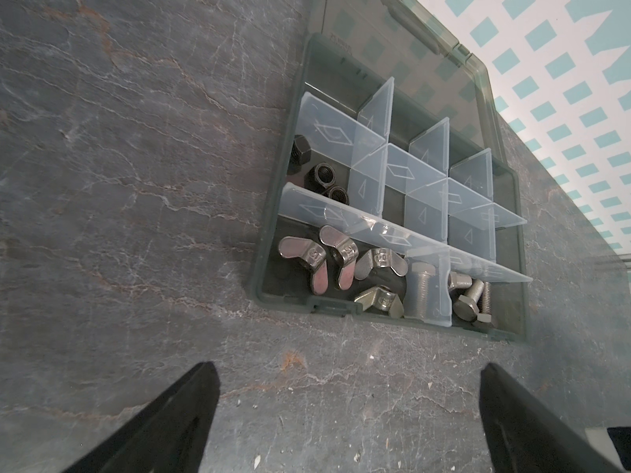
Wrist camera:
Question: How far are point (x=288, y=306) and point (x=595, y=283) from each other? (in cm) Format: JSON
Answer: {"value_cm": 68.1}

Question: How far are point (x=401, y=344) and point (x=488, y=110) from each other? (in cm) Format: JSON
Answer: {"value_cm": 35.7}

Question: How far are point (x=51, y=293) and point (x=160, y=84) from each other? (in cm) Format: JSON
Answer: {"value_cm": 13.9}

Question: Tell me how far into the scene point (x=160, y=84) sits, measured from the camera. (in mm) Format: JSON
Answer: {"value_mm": 199}

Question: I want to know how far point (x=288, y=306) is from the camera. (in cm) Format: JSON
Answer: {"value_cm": 15.9}

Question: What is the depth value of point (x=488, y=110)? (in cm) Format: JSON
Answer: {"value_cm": 37.4}

